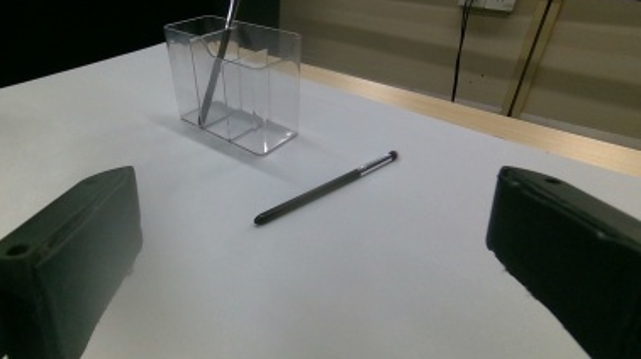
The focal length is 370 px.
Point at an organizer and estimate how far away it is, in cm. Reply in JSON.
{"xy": [253, 77], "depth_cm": 29.9}
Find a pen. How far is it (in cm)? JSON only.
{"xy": [375, 165], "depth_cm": 32.2}
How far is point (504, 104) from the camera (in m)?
1.348
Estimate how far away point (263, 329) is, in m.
0.199
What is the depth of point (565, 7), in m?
1.130
